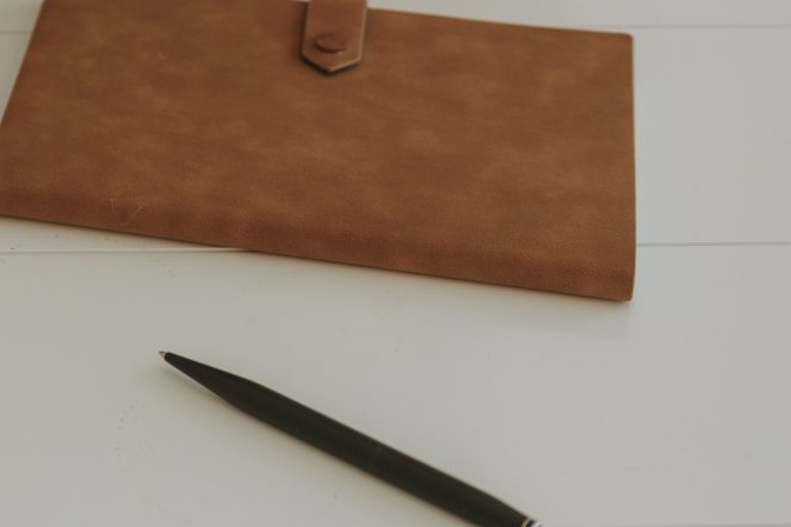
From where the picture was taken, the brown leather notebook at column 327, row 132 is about 1134 millimetres away.
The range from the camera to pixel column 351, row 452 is 1004 millimetres.
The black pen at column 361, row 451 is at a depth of 1003 millimetres.
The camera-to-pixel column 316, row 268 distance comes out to 1088 millimetres.
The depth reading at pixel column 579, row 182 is 1113 millimetres.
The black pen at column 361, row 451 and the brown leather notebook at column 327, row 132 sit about 154 millimetres from each other.
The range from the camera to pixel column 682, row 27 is 1227 millimetres.
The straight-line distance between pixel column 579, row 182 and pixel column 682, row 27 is 136 millimetres.
